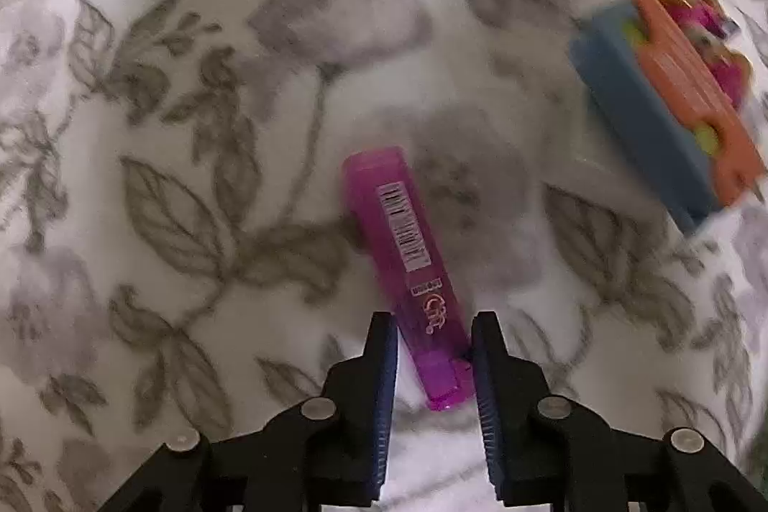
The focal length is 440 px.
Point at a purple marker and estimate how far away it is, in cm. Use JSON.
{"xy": [407, 272], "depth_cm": 11.4}
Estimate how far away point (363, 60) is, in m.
0.14
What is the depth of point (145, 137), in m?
0.12
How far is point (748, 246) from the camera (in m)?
0.14
